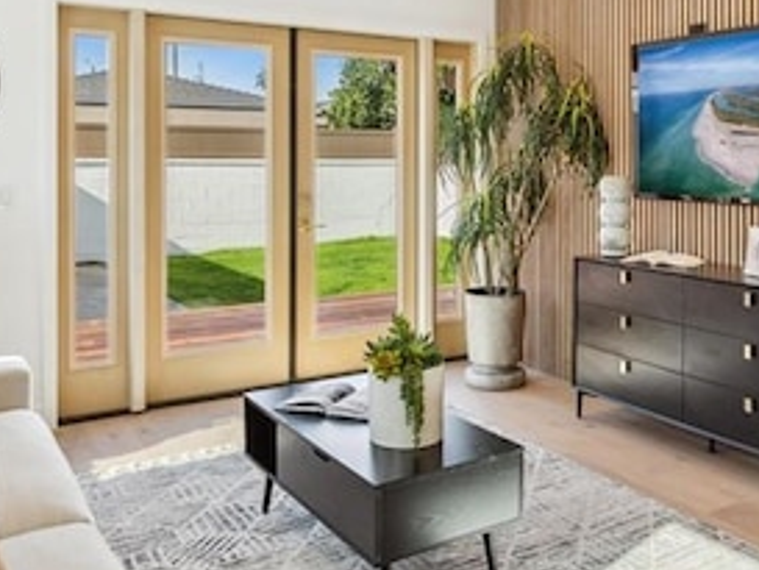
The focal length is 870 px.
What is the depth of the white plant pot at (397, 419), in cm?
259.4
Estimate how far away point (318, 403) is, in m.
3.002
